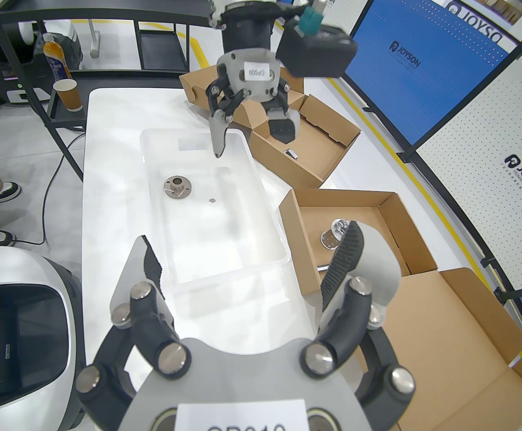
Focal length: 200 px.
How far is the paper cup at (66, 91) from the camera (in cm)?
69.7
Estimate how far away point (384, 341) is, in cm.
7.2
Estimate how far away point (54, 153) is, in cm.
99.3
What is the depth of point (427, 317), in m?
0.312
